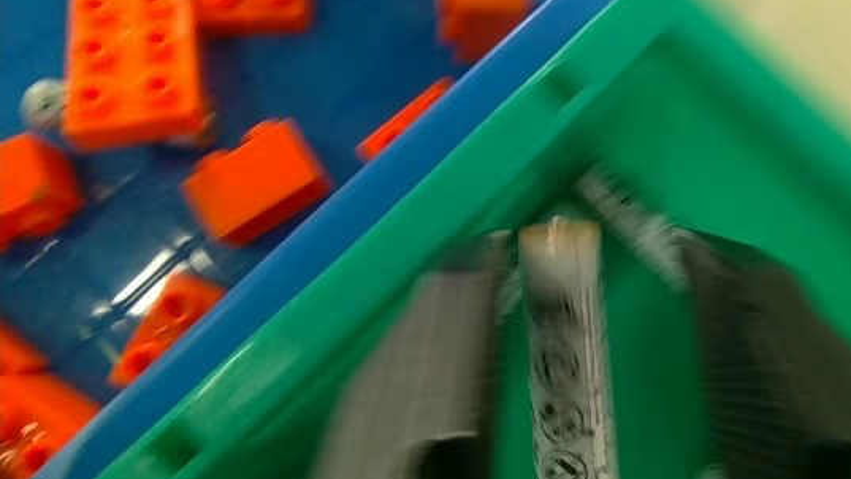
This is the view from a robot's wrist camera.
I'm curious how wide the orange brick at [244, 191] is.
Around 2.1cm.
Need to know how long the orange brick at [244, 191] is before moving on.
Around 3.2cm.
